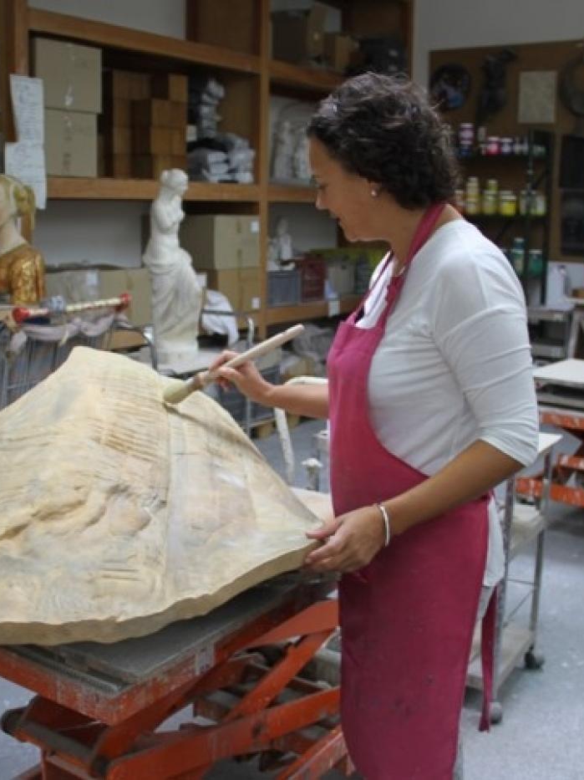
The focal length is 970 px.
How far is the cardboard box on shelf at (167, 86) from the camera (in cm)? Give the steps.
Edges: (149, 88), (188, 88)
Physical size: about 21.0 cm
Size in pixels = 188 - 149 = 39 px
Depth = focal length * physical size / size in pixels = 970 * 21.0 / 39 = 522.3 cm
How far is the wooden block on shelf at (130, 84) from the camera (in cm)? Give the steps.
Edges: (104, 82), (150, 87)
Physical size: about 24.6 cm
Size in pixels = sqrt((150 - 104)^2 + (87 - 82)^2) = 46 px
Depth = focal length * physical size / size in pixels = 970 * 24.6 / 46 = 518.7 cm
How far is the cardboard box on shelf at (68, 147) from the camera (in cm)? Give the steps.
Edges: (71, 111), (71, 177)
Physical size: about 31.2 cm
Size in pixels = 177 - 111 = 66 px
Depth = focal length * physical size / size in pixels = 970 * 31.2 / 66 = 458.5 cm
